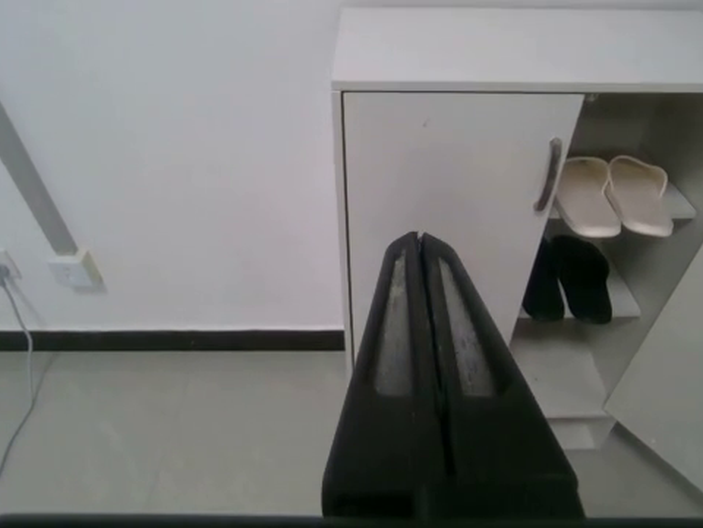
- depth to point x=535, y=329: 104 centimetres
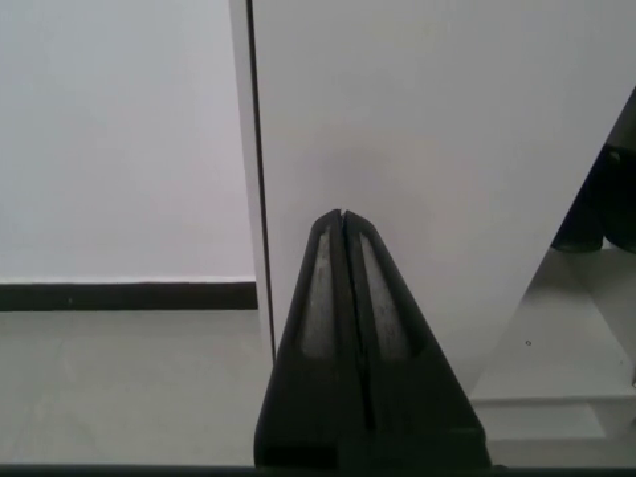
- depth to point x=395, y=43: 25 centimetres
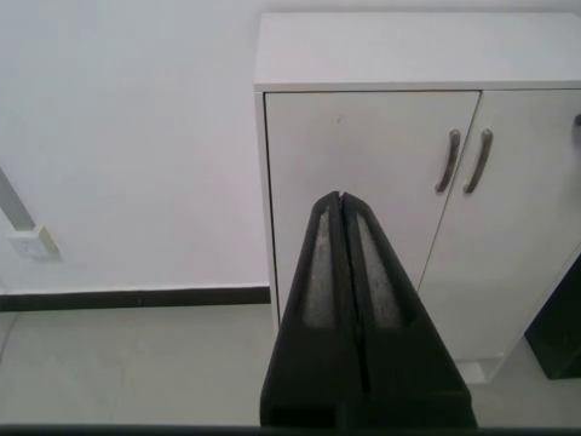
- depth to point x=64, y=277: 107 centimetres
